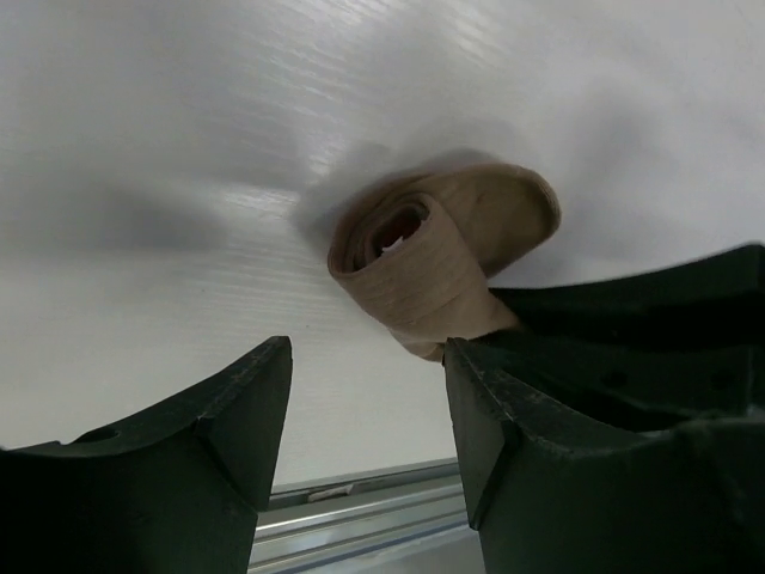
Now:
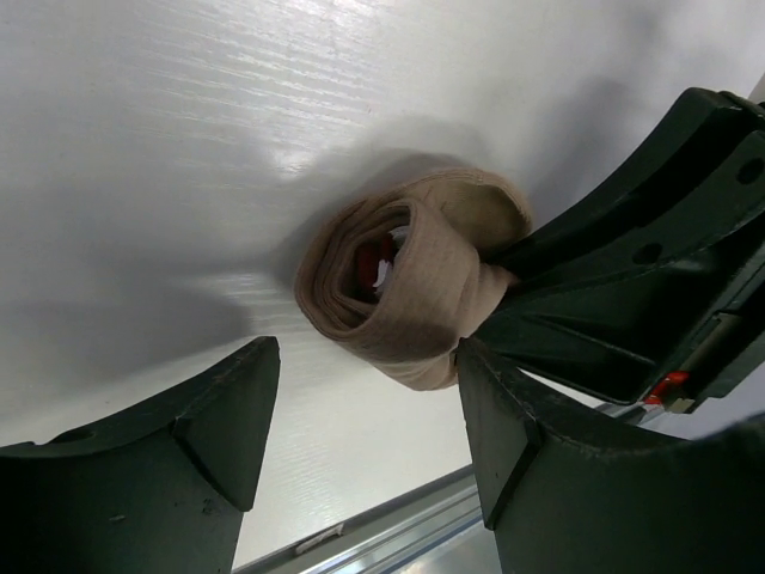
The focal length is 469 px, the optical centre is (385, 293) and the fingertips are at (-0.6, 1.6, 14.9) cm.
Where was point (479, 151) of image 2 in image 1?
[521, 149]
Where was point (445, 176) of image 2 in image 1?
[482, 171]
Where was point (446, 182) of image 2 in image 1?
[483, 176]
